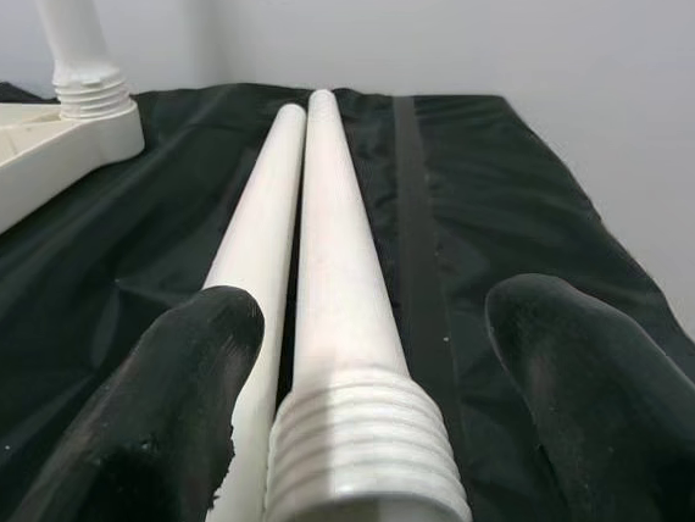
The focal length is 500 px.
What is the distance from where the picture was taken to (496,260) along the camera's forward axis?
9.58 inches

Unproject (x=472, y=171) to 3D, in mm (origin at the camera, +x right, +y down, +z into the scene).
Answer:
(84, -61, 333)

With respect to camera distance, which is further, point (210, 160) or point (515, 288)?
point (210, 160)

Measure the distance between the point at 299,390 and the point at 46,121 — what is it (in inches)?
13.76

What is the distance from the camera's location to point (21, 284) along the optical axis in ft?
0.708

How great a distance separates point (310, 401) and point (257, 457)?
0.020 meters

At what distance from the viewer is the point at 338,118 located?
0.363 metres

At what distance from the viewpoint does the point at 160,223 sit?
0.268 meters

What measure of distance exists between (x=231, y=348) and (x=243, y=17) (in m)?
0.448

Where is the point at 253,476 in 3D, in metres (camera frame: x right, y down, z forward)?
(-0.022, 0.051, 0.117)

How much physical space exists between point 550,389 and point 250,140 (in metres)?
0.340

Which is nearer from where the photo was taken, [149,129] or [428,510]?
[428,510]

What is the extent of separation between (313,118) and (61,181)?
0.584ft

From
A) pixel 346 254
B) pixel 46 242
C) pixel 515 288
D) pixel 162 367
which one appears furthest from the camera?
pixel 46 242

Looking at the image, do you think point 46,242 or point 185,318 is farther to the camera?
point 46,242

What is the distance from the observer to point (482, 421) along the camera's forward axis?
0.159 metres

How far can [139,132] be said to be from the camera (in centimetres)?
37.2

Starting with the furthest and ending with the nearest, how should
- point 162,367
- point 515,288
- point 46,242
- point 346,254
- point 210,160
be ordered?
point 210,160 → point 46,242 → point 346,254 → point 515,288 → point 162,367

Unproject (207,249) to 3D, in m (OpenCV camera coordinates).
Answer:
(-0.072, -0.006, 0.253)

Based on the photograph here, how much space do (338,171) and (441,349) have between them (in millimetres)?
112

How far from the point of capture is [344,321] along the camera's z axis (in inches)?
5.96

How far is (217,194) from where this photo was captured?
0.306 m

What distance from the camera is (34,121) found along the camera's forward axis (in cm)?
37.0
